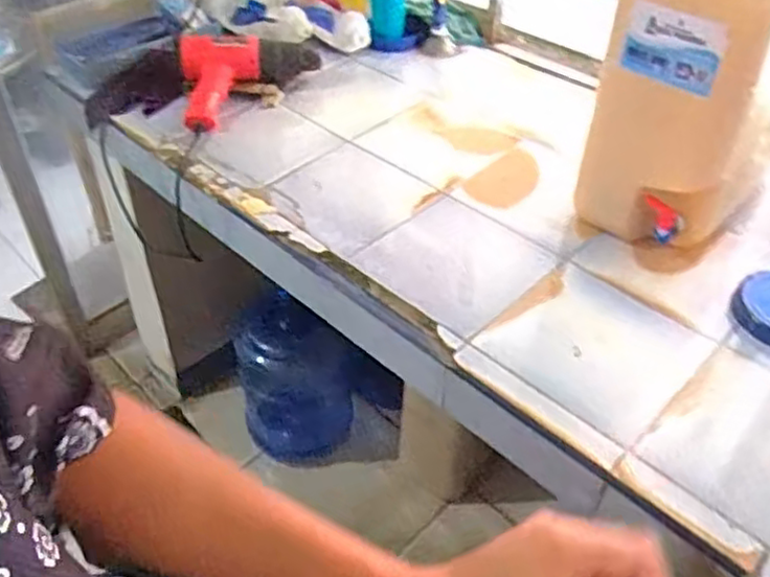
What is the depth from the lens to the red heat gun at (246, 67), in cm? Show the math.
Opposite edges: (179, 61), (322, 62)
True size parallel to the image plane ≈ 24.8 cm
Size in the image = √((322 − 179)² + (62 − 61)²) = 143 px
Focal length ≈ 720 px
Depth = focal length × true size / size in the image = 720 × 24.8 / 143 = 124.9 cm
